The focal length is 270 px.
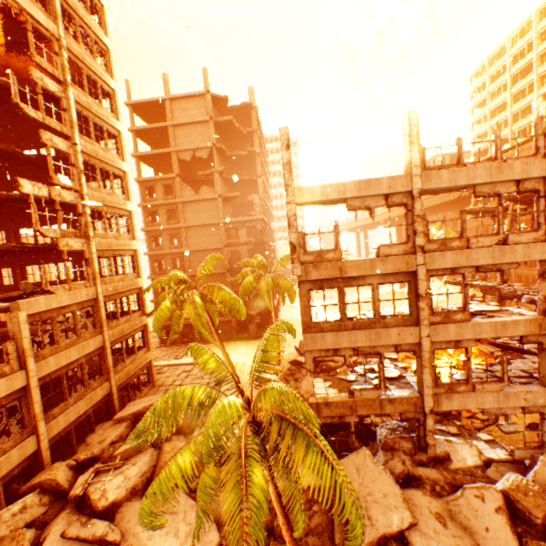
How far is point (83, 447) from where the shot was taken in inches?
581

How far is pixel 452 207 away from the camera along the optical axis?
52250mm

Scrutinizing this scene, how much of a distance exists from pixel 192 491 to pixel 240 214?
37.4m

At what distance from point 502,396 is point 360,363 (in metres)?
12.6

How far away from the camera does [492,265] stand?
1101cm

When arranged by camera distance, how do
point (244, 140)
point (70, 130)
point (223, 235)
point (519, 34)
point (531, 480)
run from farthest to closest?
point (519, 34), point (244, 140), point (223, 235), point (70, 130), point (531, 480)

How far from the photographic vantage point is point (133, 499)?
1127 cm

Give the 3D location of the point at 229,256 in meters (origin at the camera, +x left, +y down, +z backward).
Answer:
(5.60, -2.12, -34.78)

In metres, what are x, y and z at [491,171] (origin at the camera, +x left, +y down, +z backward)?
(-8.51, -3.93, -10.62)

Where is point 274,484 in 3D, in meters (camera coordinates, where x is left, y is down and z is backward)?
(-0.04, 5.94, -7.68)

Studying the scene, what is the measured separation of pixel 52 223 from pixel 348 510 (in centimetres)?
2672

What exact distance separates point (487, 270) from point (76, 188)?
70.3 feet

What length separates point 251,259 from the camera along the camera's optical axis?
28.1m

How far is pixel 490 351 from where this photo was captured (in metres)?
15.2

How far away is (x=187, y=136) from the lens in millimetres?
33906

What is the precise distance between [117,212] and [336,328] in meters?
17.5

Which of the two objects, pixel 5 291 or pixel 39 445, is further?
pixel 5 291

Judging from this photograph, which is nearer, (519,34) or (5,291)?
(5,291)

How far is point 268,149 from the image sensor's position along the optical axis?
243 ft

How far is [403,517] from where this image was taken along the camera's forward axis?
9227 millimetres

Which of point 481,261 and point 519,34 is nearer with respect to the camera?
point 481,261

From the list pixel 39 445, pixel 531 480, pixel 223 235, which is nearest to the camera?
pixel 531 480

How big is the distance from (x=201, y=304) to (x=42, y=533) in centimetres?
1180
